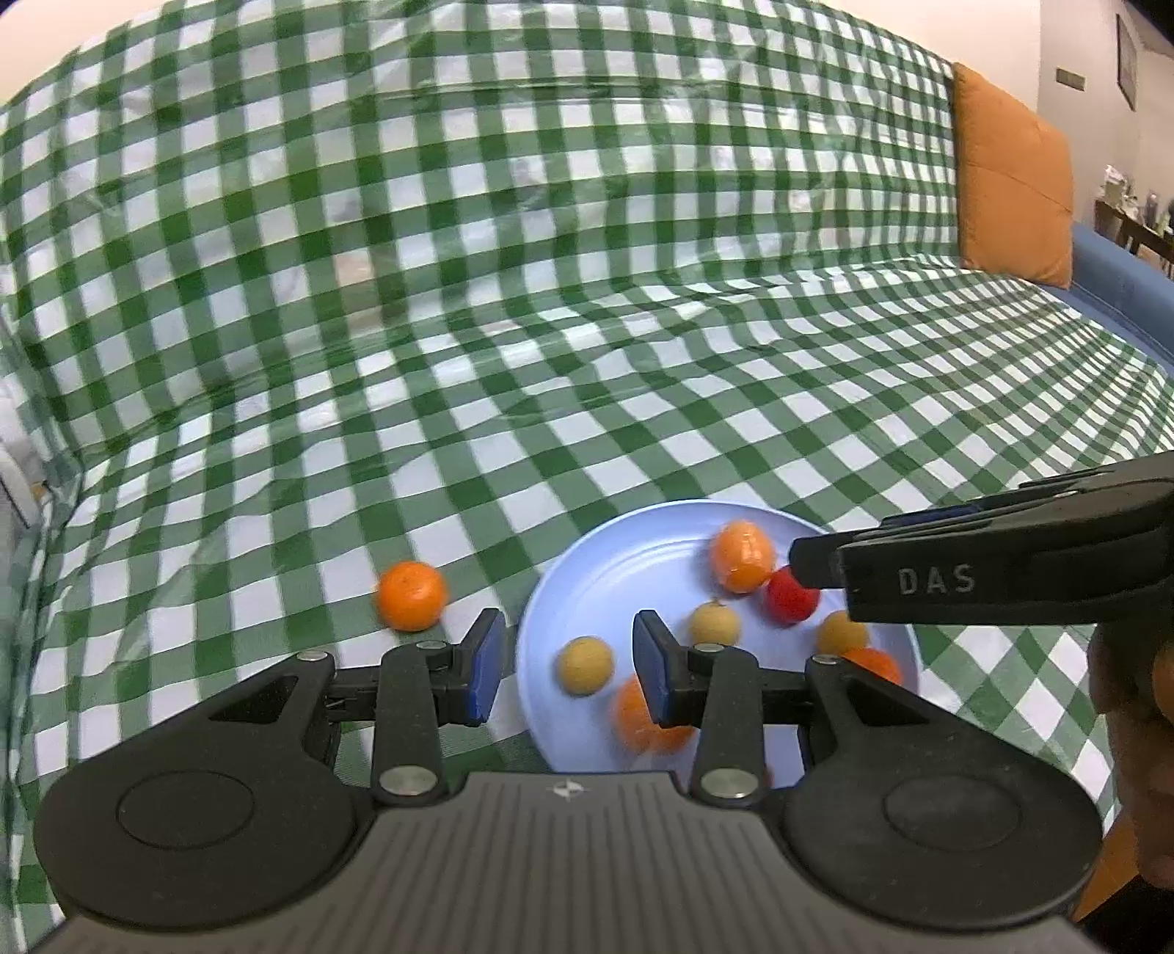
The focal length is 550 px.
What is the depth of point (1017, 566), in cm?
7.8
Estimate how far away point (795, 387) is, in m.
0.443
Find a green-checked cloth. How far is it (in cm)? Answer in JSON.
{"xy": [356, 286], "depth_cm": 45.5}
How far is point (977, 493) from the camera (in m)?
0.348
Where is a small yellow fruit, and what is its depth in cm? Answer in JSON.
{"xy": [585, 660], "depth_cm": 24.2}
